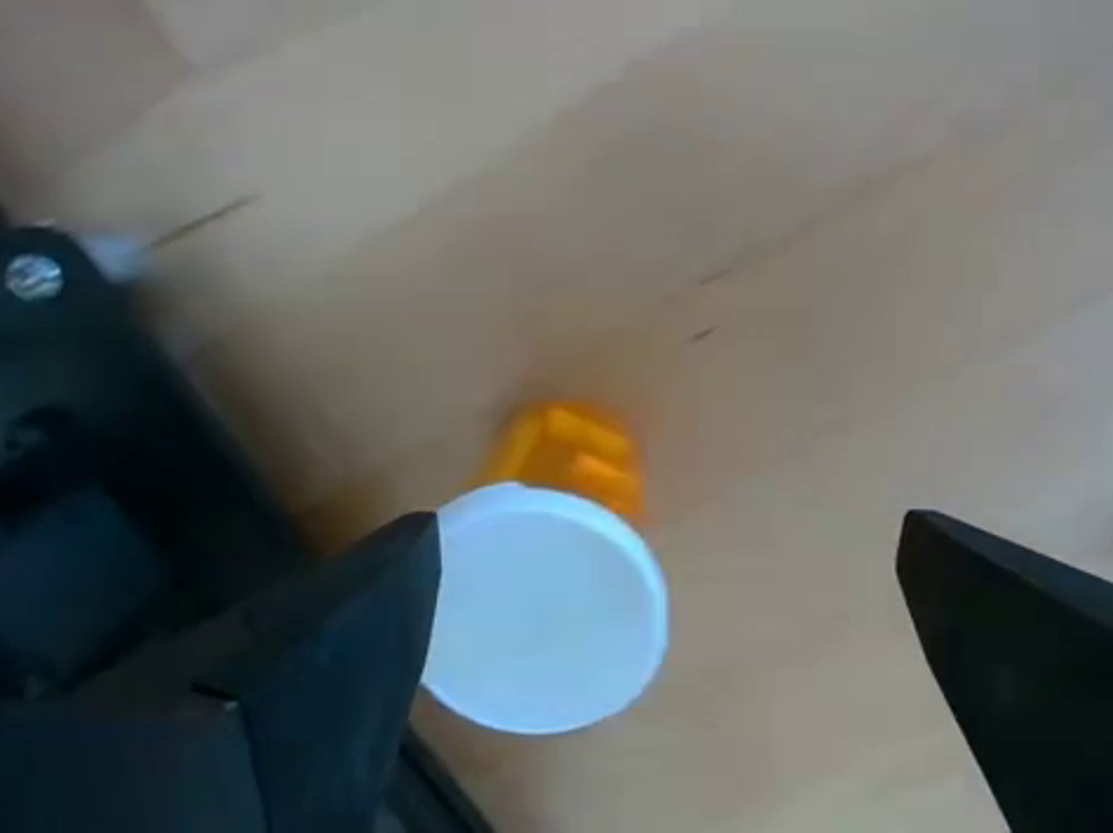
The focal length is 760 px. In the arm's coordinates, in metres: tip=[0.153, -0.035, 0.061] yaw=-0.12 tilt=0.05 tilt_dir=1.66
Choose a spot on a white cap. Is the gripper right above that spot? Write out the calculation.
White cap: at (552, 606)
Spot straight below the gripper: (640, 401)
Gap right in the picture: about -0.016 m
Gap up in the picture: about -0.017 m
Picture right, in the arm's axes = (cos(yaw), sin(yaw)) = (cos(-0.12), sin(-0.12)) = (0.993, -0.120)
Picture up, in the arm's axes = (-sin(yaw), cos(yaw)) = (0.120, 0.993)
Move = gap right * picture right + gap up * picture up = -0.016 * (0.993, -0.120) + (-0.017) * (0.120, 0.993) = (-0.018, -0.015) m
New position = tip + move = (0.153, -0.035) + (-0.018, -0.015) = (0.135, -0.050) m
Length of the move = sqrt((-0.018)^2 + (-0.015)^2) = 0.023 m
Lined up (within 0.02 m)? 0.023 >= 0.02, so no
